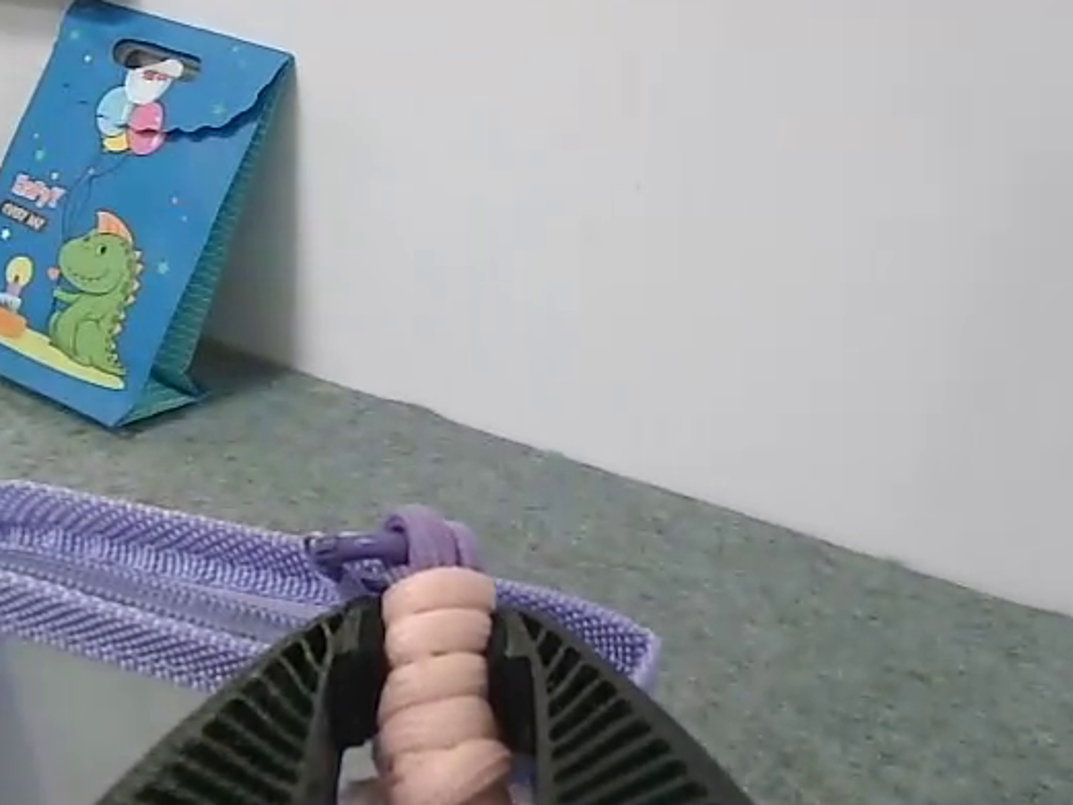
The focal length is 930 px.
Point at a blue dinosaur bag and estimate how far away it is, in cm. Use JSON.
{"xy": [83, 281], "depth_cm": 62.0}
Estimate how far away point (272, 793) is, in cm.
9.0
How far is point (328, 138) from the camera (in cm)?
61.2
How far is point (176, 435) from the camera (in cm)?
60.1
